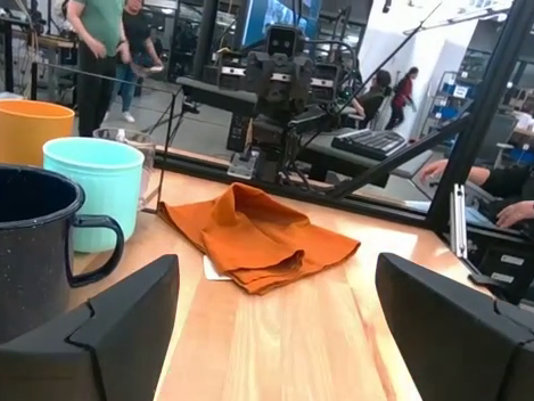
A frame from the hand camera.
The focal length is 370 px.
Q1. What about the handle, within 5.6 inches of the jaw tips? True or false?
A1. False.

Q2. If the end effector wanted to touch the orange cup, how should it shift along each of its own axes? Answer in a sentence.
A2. It's 8.6 inches left, 0.5 inches up and 10.6 inches forward.

